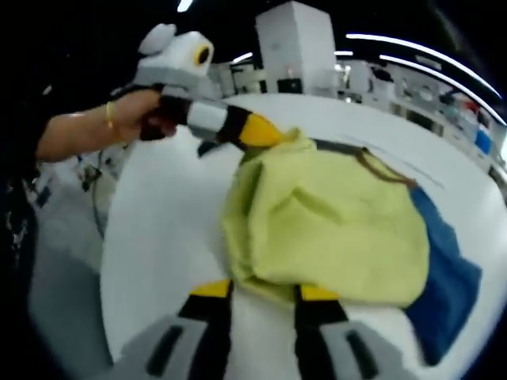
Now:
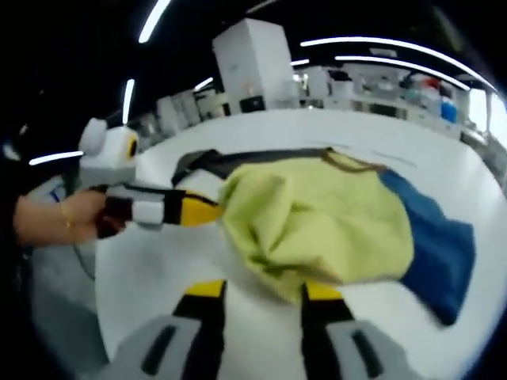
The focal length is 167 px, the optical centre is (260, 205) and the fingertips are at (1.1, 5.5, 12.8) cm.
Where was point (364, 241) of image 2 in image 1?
[379, 258]
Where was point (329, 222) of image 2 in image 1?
[348, 229]
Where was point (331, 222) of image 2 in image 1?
[350, 229]
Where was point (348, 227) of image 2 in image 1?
[366, 239]
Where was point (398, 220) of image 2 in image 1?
[417, 245]
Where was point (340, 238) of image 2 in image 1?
[355, 249]
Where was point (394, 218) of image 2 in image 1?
[414, 241]
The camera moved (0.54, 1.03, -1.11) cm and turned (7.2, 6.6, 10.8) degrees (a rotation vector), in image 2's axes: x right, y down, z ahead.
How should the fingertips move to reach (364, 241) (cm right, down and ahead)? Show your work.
In image 1: (379, 258)
Lens distortion: too large to triangulate
Depth ≈ 13.4 cm
Right of the camera ≈ 10.0 cm
Down from the camera ≈ 3.4 cm
Offset = (right, down, depth) - fingertips = (10.0, 3.4, 13.4) - (1.1, 5.5, 12.8) = (8.9, -2.1, 0.6) cm
Is that point where the fingertips would close? no
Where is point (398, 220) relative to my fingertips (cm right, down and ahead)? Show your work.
In image 1: (417, 245)
Lens distortion: large, but it has little effect on this depth
Corrected for the turn = (417, 245) rotated by (-7.2, -6.6, -10.8) degrees = (394, 236)
Shift in y = 236 - 220 = 16 px
Pixels from centre = 236 - 205 = 31 px
Depth = (focal length * move down - pixels from centre * move ahead) / shift = (167 * 1.03 - 31 * (-1.11)) / 16 = (172.01 - (-34.41)) / 16 = 206.42 / 16 = 12.9 cm
Right of the camera ≈ 14.3 cm
Down from the camera ≈ 1.6 cm
Offset = (right, down, depth) - fingertips = (14.3, 1.6, 12.9) - (1.1, 5.5, 12.8) = (13.2, -3.9, 0.1) cm
Is that point where the fingertips would close? no
